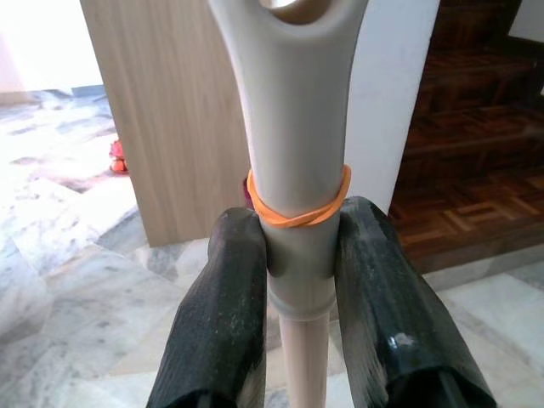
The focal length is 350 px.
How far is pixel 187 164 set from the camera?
1076mm

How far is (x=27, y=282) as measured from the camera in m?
1.10

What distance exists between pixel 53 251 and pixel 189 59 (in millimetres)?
843

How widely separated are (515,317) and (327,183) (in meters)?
1.15

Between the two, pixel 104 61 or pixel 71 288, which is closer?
pixel 104 61

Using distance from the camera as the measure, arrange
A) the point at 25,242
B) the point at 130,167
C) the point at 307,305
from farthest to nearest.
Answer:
the point at 25,242 > the point at 130,167 > the point at 307,305

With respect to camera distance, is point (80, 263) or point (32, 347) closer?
point (32, 347)

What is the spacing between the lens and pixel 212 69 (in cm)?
93.7

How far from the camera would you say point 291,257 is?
8.5 cm

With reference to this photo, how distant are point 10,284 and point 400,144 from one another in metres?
1.22

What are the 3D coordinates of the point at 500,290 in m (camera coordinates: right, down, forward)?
(0.675, 0.263, 1.038)

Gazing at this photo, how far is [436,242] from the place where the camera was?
94.0cm

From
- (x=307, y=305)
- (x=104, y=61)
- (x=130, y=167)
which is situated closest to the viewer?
(x=307, y=305)

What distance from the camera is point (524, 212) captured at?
1.06 meters

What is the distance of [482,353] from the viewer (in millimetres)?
878

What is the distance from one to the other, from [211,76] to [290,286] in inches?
37.20

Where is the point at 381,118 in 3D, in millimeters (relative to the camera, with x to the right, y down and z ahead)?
(200, -160, 657)

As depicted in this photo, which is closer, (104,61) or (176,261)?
(104,61)

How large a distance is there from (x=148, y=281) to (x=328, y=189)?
112.6 centimetres

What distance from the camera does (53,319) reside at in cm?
98.3

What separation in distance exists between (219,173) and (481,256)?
0.83m

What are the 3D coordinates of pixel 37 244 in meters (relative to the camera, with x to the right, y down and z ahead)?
(-0.861, 0.151, 1.247)

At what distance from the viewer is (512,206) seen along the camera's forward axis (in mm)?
1081
